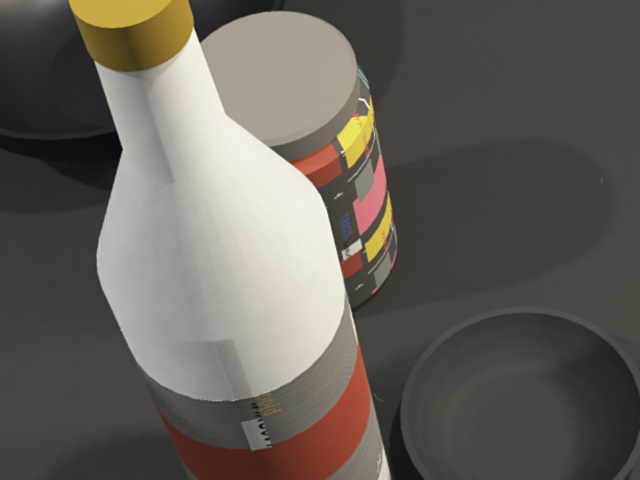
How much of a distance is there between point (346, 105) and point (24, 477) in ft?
0.713

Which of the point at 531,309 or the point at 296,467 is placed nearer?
the point at 296,467

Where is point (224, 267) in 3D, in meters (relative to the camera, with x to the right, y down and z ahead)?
(-0.029, 0.008, 0.475)

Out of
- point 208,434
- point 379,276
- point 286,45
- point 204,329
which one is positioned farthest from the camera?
point 379,276

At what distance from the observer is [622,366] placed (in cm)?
64.8

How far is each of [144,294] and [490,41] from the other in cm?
35.7

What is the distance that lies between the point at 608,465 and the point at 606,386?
0.118 ft

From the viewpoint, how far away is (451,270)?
0.716 meters

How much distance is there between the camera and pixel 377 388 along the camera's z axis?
686mm

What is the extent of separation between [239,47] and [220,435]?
17.8 cm

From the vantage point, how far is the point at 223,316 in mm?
483

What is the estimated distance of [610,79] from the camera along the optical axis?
2.519 ft

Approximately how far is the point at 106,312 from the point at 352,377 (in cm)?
20.8

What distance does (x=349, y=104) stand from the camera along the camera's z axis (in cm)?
62.3

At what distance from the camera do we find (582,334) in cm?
66.1

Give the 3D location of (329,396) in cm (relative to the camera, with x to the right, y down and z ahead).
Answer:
(0.3, 5.3, 54.1)

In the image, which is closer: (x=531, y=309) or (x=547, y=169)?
(x=531, y=309)

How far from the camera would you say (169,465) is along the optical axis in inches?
26.71

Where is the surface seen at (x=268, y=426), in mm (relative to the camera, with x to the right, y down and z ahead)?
(-17, 62, 532)

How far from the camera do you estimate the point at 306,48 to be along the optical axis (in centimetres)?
63.7

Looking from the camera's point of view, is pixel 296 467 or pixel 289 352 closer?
pixel 289 352

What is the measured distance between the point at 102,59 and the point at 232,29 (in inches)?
9.06

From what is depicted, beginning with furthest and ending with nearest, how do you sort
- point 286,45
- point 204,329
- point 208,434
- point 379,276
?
point 379,276
point 286,45
point 208,434
point 204,329
